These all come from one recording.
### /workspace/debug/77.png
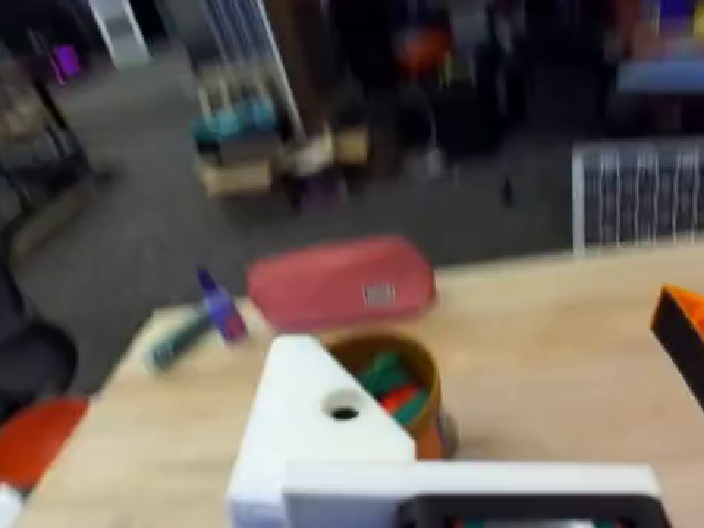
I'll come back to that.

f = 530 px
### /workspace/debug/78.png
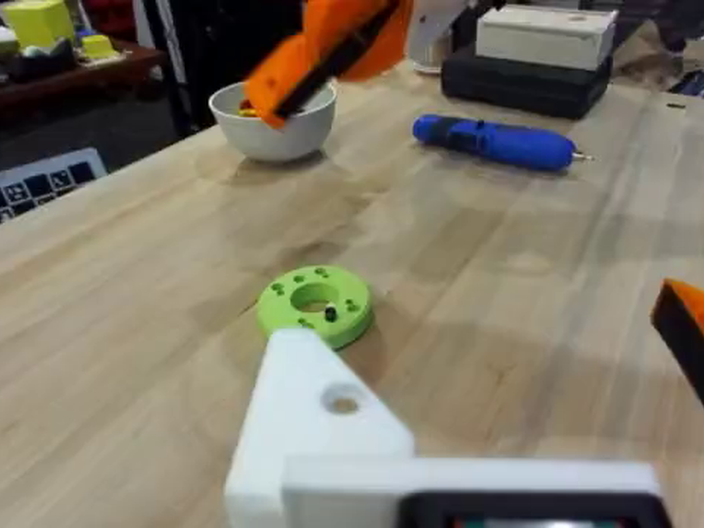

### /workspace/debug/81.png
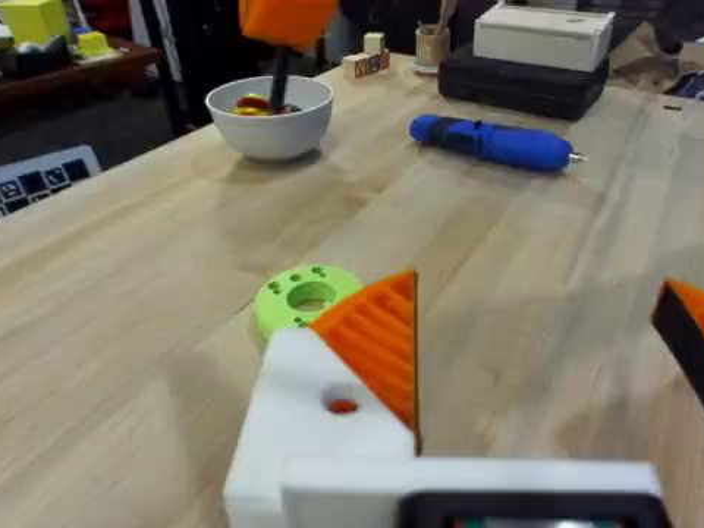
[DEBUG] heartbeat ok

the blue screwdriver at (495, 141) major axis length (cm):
20.9
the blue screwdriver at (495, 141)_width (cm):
4.5
